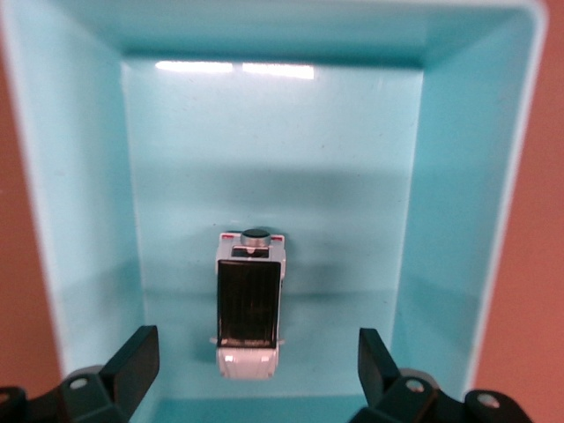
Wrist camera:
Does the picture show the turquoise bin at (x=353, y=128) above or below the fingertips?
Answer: The turquoise bin at (x=353, y=128) appears above the fingertips in the picture.
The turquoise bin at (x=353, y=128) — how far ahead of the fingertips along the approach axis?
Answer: The turquoise bin at (x=353, y=128): 4.3 inches.
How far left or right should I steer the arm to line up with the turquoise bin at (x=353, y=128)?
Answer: Around 2.6 inches right.
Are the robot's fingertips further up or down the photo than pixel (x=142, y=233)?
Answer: In the photo, the robot's fingertips appear further down.
